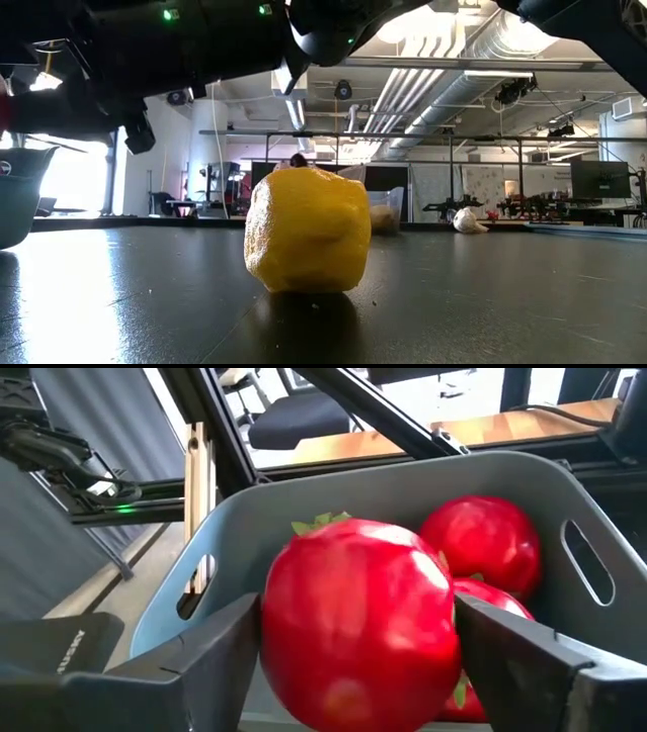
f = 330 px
Question: What lateral offset do the fingertips have to make up to be aligned with the grey basket located at (565, 500), in cm? Return JSON. Count right as positive.
Answer: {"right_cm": 9.7}

Question: Guess how far the grey basket located at (565, 500) is from the lens. [cm] Return JSON.
Answer: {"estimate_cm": 14.7}

Question: From the gripper's perspective, how far above or below its aim is the grey basket located at (565, 500), in cm? Return JSON. Count up as positive.
Answer: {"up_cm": 2.6}

